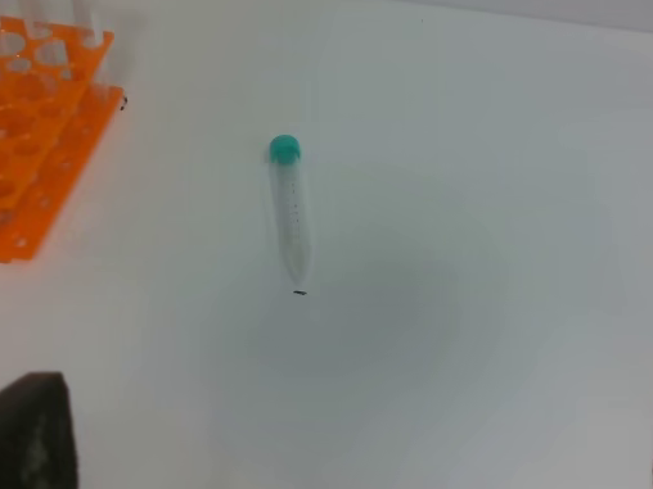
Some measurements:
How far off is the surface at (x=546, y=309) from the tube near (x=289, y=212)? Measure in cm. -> 17.5
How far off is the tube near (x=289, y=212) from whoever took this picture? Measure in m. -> 0.519
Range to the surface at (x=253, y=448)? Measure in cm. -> 40.9
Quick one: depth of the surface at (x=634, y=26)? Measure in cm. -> 68.7
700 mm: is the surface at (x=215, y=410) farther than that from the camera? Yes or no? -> no
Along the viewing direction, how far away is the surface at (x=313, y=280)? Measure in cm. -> 48.3
